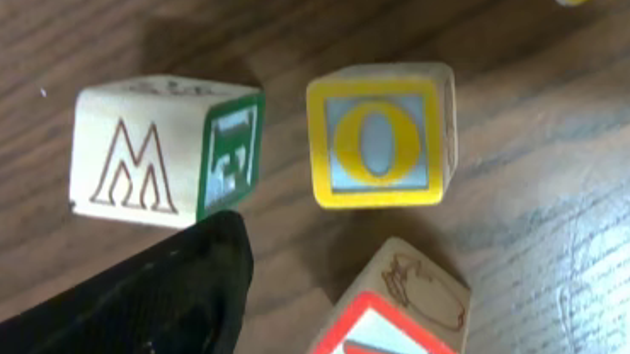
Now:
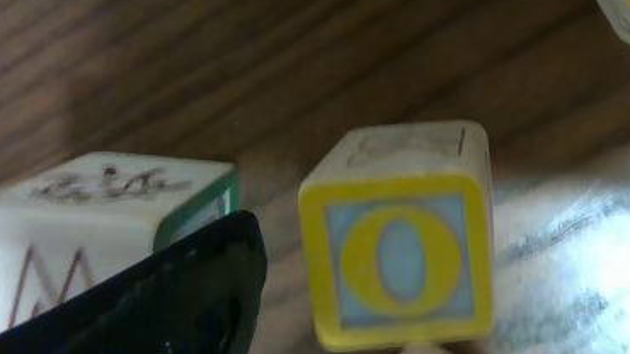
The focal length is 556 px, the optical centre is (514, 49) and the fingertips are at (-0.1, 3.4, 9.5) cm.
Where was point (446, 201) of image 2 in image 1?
[411, 100]
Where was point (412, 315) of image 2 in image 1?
[383, 186]
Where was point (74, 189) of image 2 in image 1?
[149, 88]
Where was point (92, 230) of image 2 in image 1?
[162, 111]
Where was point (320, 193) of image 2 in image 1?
[322, 88]
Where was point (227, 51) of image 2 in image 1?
[262, 4]
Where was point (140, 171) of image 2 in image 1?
[194, 84]
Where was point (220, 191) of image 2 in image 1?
[250, 103]
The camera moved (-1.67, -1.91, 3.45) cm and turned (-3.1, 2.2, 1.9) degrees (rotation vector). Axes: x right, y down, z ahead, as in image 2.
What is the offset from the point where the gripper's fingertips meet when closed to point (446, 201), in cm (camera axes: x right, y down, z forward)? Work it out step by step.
Match in image 1: (411, 100)
Lens distortion: small
Corrected for the turn = (411, 100) rotated by (3.1, -2.2, -1.9) degrees = (390, 74)
Parallax in y = 74 - 201 = -127 px
Pixels from centre = 74 - 49 = 25 px
Depth = (focal length * move down - pixels from centre * move ahead) / parallax = (556 * (-1.91) - 25 * 3.45) / (-127) = (-1061.96 - 86.25) / (-127) = -1148.21 / (-127) = 9.0 cm
Right of the camera = (x - centre x) * depth / focal length = (446 - 514) * 9.0 / 556 = -1.1 cm
Down from the camera = (y - centre y) * depth / focal length = (201 - 49) * 9.0 / 556 = 2.5 cm
From the fingertips = (right, down, depth) - fingertips = (-1.1, 2.5, 9.0) - (-0.1, 3.4, 9.5) = (-1.0, -0.9, -0.5) cm
Between the fingers? yes
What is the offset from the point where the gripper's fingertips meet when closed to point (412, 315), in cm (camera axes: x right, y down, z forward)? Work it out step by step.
Match in image 1: (383, 186)
Lens distortion: small
Corrected for the turn = (383, 186) rotated by (3.1, -2.2, -1.9) degrees = (366, 160)
Parallax in y = 160 - 315 = -155 px
Pixels from centre = 160 - 49 = 111 px
Depth = (focal length * move down - pixels from centre * move ahead) / parallax = (556 * (-1.91) - 111 * 3.45) / (-155) = (-1061.96 - 382.95) / (-155) = -1444.91 / (-155) = 9.3 cm
Right of the camera = (x - centre x) * depth / focal length = (412 - 514) * 9.3 / 556 = -1.7 cm
Down from the camera = (y - centre y) * depth / focal length = (315 - 49) * 9.3 / 556 = 4.4 cm
From the fingertips = (right, down, depth) - fingertips = (-1.7, 4.4, 9.3) - (-0.1, 3.4, 9.5) = (-1.6, 1.0, -0.2) cm
Between the fingers? yes
